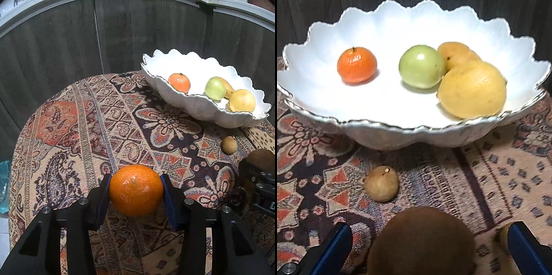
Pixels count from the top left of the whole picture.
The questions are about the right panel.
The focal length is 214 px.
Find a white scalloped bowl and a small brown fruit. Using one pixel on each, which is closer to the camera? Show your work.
White scalloped bowl: pixel (392, 128), depth ≈ 11.3 cm
Small brown fruit: pixel (380, 184), depth ≈ 14.5 cm
Comparison: 11.3 < 14.5
Closer to the camera: white scalloped bowl
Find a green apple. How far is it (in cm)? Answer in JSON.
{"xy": [421, 66], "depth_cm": 19.2}
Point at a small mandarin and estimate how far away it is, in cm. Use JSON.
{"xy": [356, 64], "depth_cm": 20.6}
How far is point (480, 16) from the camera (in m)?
0.442
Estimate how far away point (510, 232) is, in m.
0.106
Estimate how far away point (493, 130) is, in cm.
20.3
